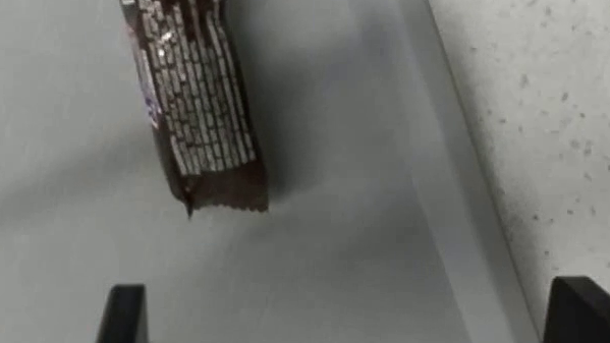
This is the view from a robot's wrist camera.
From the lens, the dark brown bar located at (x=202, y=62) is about 0.22 m away.
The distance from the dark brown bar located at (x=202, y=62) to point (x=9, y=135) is 0.07 m.
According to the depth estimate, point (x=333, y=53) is 0.25 m from the camera.
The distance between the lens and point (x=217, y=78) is 0.22 m.
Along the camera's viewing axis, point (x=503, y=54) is 0.27 m out.
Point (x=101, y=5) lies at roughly 0.24 m from the camera.
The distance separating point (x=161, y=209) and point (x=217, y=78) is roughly 0.06 m.
